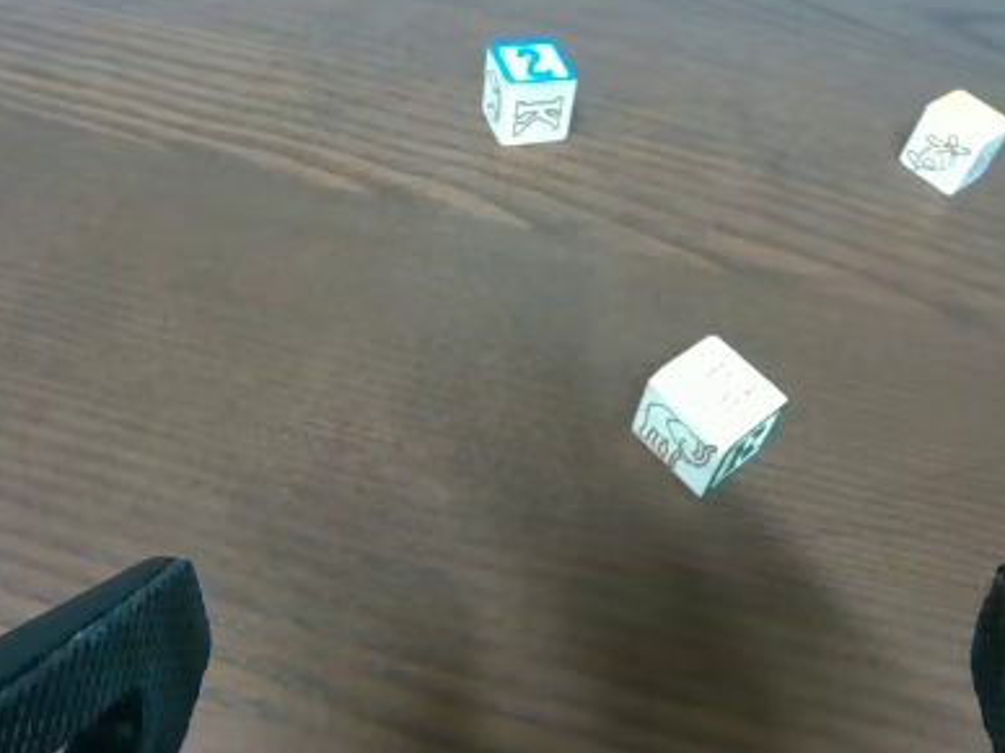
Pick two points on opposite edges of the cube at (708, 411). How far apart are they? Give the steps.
Physical size ≈ 3.8 cm
Endpoints: (661, 459), (753, 367)
Size in the image = √((753 − 661)² + (459 − 367)²) = 130 px
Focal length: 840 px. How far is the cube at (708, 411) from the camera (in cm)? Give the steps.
Distance from the camera = focal length × physical size / size in the image = 840 × 3.8 / 130 = 24.6 cm
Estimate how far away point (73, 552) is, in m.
0.211
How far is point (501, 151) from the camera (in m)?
0.341
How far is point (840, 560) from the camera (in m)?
0.245
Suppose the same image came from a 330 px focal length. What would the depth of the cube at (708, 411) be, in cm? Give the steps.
Distance from the camera = focal length × physical size / size in the image = 330 × 3.8 / 130 = 9.6 cm
